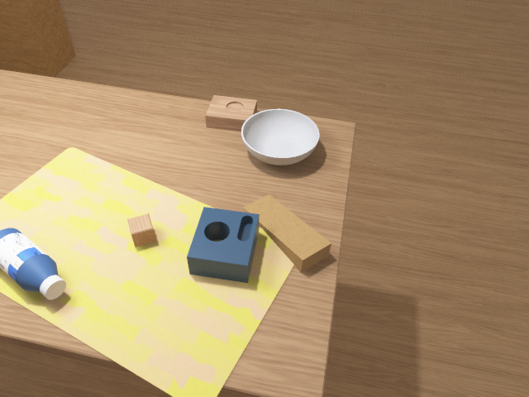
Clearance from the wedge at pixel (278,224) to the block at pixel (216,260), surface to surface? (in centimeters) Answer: 0.8 centimeters
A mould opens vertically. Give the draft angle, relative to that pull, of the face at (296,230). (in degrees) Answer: 78°
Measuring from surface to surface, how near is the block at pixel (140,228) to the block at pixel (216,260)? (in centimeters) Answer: 6.6 centimeters
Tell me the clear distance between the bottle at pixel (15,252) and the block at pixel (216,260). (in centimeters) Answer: 16.4 centimeters
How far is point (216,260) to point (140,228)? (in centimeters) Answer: 13.5 centimeters
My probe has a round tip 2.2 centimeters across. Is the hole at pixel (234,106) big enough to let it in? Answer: Yes
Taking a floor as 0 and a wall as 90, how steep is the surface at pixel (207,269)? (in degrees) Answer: 90°
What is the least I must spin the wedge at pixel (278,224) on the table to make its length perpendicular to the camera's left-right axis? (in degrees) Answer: 37°
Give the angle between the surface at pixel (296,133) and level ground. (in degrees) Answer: 40°
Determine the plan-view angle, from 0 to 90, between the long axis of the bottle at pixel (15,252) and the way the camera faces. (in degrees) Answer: 54°
